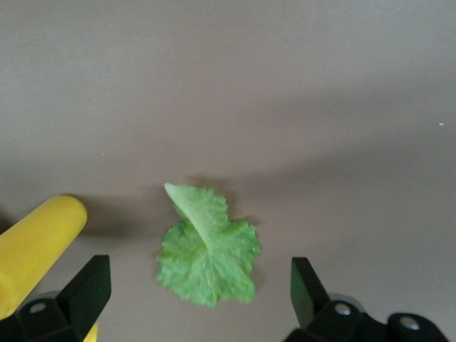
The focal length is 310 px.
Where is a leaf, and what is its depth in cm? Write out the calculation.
Location: (208, 254)
Edges: (162, 242), (258, 253)
Apparent size = √((258 - 162)² + (253 - 242)²) = 97 px
Real size ≈ 11.0 cm
Depth = focal length × real size / apparent size = 310 × 11.0 / 97 = 35.2 cm
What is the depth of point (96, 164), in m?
0.33
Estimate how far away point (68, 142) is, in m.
0.32
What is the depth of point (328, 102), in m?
0.32
